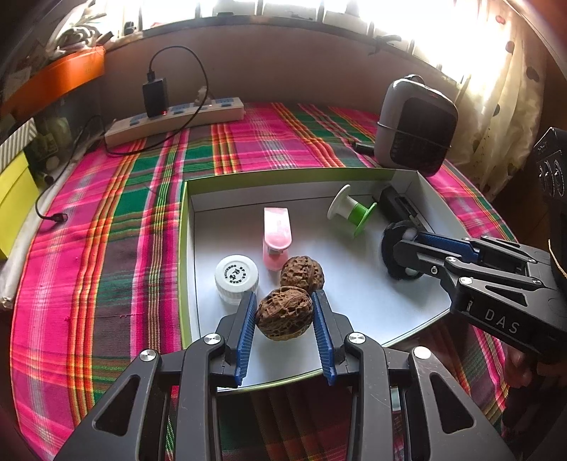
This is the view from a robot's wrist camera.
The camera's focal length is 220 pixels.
- closest between the white jar at pixel <236, 276> and the power strip at pixel <173, 118>: the white jar
- closest between the brown walnut at pixel <285, 314> and the surface at <470, 220>: the brown walnut at pixel <285, 314>
- closest between the surface at <264, 355> and the pink clip at pixel <277, 235>: the surface at <264, 355>
- closest between the surface at <193, 364> and the surface at <422, 275>: the surface at <193, 364>
- closest between the surface at <276, 129> and the surface at <314, 67>: the surface at <276, 129>
